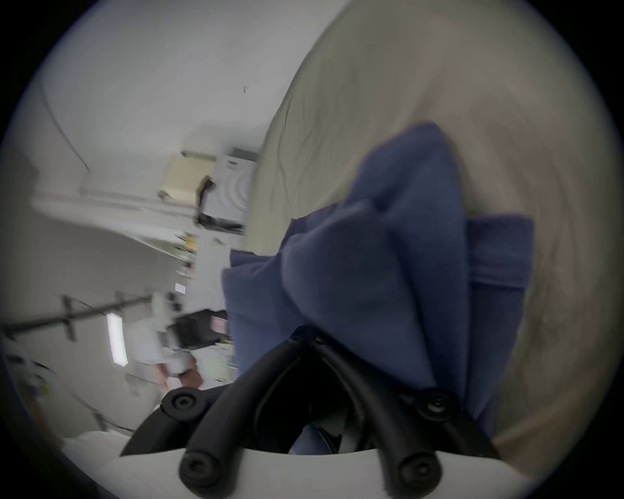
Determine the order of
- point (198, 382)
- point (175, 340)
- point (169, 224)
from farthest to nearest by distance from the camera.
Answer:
point (169, 224), point (198, 382), point (175, 340)

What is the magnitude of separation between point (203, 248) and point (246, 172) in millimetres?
693

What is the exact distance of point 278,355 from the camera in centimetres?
7.5

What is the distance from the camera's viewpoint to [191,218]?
1875 millimetres

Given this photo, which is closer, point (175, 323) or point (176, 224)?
point (175, 323)

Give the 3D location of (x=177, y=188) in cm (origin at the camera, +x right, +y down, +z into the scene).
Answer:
(-117.1, -53.3, 127.7)

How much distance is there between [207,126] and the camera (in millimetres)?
1087

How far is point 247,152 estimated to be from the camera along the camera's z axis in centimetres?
143.9

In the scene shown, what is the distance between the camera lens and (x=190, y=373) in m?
0.219

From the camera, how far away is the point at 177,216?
5.903 ft

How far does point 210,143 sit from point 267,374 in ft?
5.860

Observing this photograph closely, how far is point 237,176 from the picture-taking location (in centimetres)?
132.0

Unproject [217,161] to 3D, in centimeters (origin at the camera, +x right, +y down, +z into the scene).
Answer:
(-77.4, -71.8, 126.7)

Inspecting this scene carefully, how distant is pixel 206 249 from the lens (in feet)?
3.782

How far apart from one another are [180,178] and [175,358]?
1651mm

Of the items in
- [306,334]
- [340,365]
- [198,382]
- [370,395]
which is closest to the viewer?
[370,395]

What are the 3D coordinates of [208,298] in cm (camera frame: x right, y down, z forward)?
(-70.2, 32.8, 110.0)

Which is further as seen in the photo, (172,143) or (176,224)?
(176,224)

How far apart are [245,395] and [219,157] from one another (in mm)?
1653

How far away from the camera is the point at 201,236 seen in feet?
3.774

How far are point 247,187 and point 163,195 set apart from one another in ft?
2.861

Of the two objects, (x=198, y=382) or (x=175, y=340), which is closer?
(x=175, y=340)

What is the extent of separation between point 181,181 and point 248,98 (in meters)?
0.922
